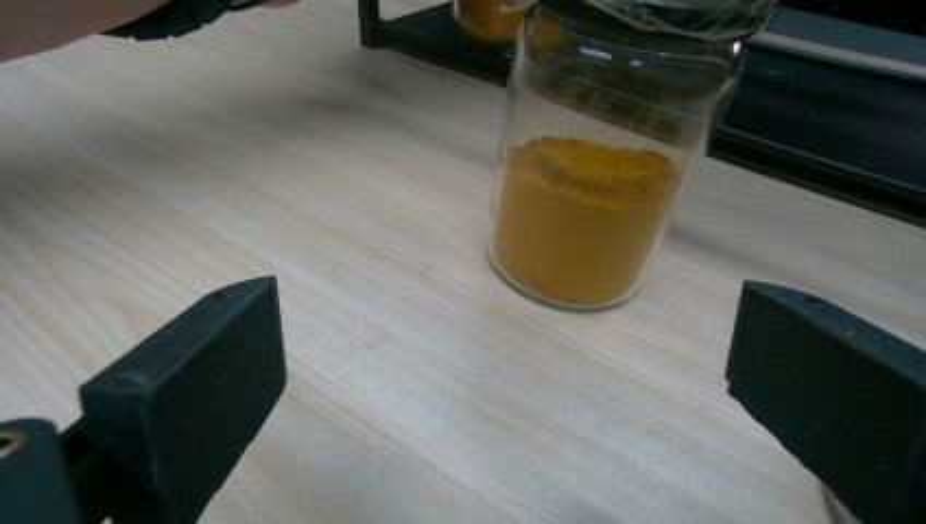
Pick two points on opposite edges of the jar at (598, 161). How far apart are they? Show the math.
Real size ≈ 5.2 cm
Endpoints: (503, 139), (684, 182)
Size in pixels = √((684 − 503)² + (182 − 139)²) = 186 px
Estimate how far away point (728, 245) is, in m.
0.192
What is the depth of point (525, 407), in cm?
12.9
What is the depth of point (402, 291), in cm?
15.7
